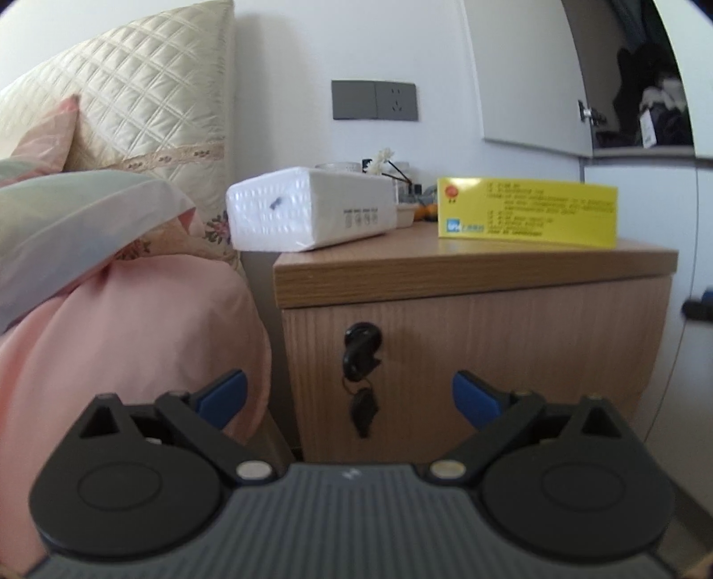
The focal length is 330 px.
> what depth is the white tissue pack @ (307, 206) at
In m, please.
Roughly 0.208 m.
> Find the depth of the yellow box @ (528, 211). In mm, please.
233 mm or so.
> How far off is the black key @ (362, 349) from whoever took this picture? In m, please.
Roughly 0.174 m from the viewpoint.
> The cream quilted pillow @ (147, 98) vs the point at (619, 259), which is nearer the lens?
Should be the point at (619, 259).
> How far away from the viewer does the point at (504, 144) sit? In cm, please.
I'd estimate 62.2 cm.
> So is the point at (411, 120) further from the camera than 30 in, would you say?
Nope
